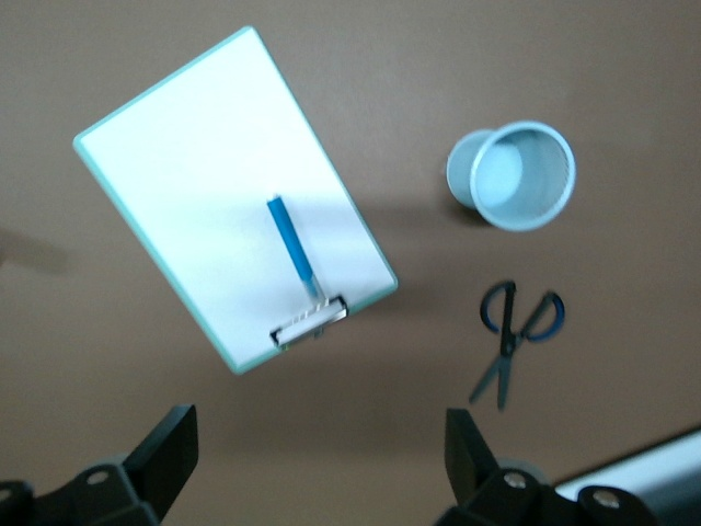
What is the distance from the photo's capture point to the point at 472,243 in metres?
0.472

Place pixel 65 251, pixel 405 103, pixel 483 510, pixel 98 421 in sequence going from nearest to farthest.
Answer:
1. pixel 483 510
2. pixel 405 103
3. pixel 65 251
4. pixel 98 421

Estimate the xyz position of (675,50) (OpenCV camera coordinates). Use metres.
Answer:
(0.327, -0.217, 0.427)

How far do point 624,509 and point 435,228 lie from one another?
1.275 ft

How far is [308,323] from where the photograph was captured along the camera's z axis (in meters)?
0.485

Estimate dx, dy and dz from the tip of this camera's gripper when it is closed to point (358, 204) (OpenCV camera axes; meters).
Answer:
(0.017, -0.125, 0.296)

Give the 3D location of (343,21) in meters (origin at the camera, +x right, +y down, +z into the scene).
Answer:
(-0.010, -0.240, 0.415)

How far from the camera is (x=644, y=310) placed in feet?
1.625

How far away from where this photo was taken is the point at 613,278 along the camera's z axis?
19.11 inches

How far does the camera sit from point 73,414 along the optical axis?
51.5cm

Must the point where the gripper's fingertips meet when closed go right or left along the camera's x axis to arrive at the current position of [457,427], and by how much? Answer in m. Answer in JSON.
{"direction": "right", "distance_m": 0.043}

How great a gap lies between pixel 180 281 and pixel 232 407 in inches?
6.61

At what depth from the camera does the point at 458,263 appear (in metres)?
0.477

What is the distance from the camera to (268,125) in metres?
0.436

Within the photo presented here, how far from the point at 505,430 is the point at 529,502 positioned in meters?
0.486

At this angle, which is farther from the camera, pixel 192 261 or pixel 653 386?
pixel 653 386

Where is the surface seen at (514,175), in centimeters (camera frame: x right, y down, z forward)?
(16.9, -9.4, 44.4)

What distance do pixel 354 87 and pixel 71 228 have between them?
0.341m

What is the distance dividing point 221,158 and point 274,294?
0.515 ft

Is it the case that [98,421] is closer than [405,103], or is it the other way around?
[405,103]

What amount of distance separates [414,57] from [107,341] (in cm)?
46.4

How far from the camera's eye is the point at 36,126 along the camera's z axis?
0.432 m

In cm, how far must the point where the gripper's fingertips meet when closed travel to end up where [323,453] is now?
41.3

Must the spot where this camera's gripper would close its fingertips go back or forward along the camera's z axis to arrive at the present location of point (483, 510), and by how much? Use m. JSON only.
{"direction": "back", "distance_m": 0.073}

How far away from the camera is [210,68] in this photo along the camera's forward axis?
42.1cm

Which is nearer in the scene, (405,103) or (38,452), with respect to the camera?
(405,103)

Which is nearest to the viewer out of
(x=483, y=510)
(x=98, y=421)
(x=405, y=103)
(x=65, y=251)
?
(x=483, y=510)
